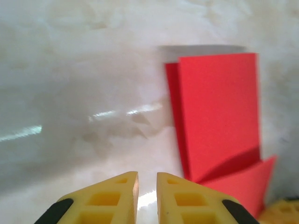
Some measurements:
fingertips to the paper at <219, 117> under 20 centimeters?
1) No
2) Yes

2)

